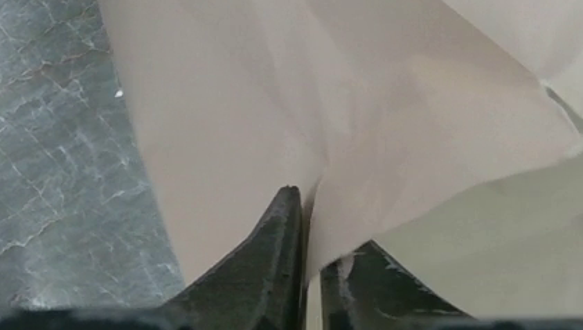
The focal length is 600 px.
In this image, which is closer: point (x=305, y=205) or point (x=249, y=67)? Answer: Point (x=305, y=205)
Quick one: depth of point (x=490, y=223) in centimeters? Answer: ~20.2cm
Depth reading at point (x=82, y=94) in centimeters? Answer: ~33.7cm
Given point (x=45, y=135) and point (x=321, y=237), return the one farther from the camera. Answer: Point (x=45, y=135)
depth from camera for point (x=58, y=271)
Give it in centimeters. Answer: ~38.1cm
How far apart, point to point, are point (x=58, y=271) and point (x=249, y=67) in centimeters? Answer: ~28.1cm
